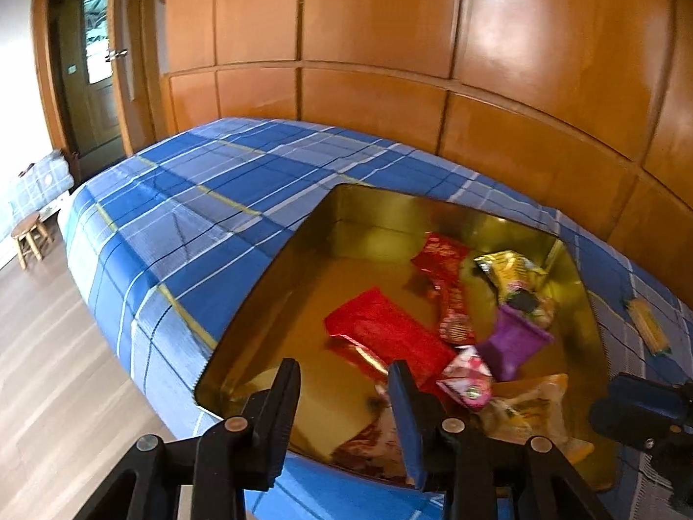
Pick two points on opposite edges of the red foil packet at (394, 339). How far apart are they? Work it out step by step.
Physical size ≈ 5.5 cm
Endpoints: (367, 374), (412, 317)
Apparent size = sqrt((412 - 367)^2 + (374 - 317)^2) = 73 px
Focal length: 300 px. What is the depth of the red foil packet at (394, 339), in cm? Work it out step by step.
Distance = focal length * physical size / apparent size = 300 * 5.5 / 73 = 22.6 cm
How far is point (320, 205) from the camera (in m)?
0.29
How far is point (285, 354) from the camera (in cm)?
22.9
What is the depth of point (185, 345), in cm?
22.7
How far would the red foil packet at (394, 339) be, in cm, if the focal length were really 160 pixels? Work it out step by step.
Distance = focal length * physical size / apparent size = 160 * 5.5 / 73 = 12.1 cm
